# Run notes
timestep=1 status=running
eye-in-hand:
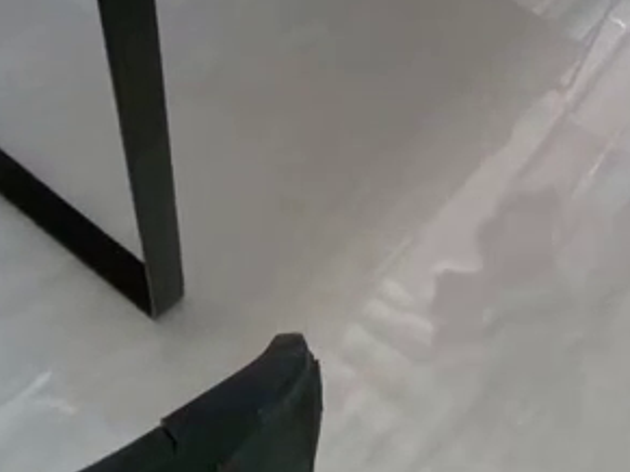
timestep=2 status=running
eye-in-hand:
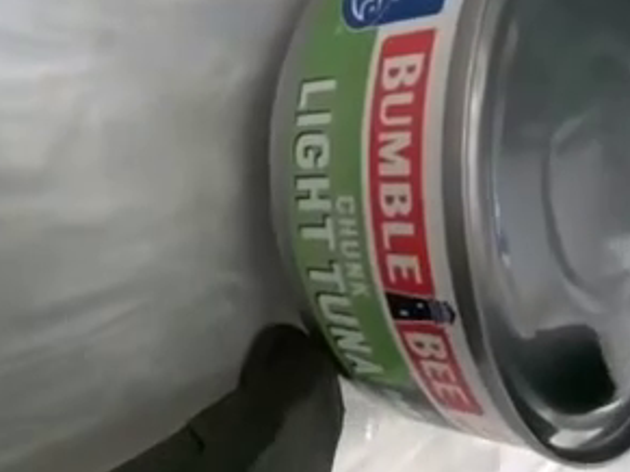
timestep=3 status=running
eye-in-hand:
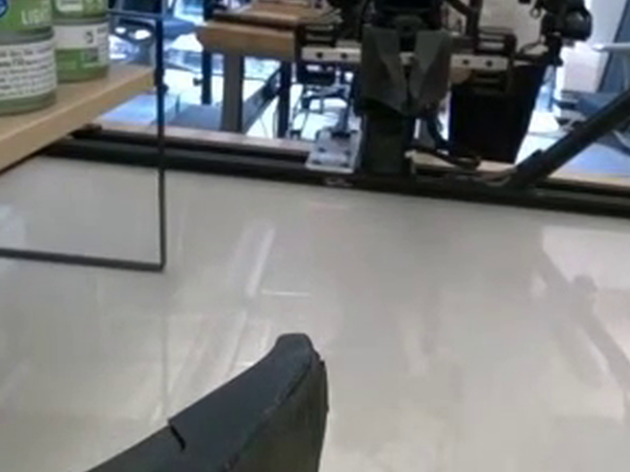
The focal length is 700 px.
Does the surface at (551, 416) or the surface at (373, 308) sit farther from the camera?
The surface at (373, 308).
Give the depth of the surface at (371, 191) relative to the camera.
64.9 cm.
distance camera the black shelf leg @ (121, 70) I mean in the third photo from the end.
13.9 cm.
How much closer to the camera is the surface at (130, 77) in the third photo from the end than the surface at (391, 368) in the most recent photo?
24.9 cm.
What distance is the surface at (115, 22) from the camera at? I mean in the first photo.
13.0 cm.
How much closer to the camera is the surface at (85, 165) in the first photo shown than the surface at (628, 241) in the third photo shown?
32.5 cm.
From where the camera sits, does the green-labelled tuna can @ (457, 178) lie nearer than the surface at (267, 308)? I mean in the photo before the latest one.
Yep.
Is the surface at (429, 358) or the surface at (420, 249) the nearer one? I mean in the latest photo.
The surface at (429, 358).
